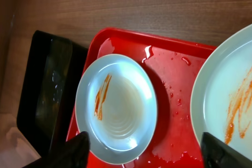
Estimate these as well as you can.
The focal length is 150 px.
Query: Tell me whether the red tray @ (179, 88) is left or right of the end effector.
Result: Right
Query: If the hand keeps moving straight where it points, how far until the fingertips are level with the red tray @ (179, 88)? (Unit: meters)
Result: 0.122 m
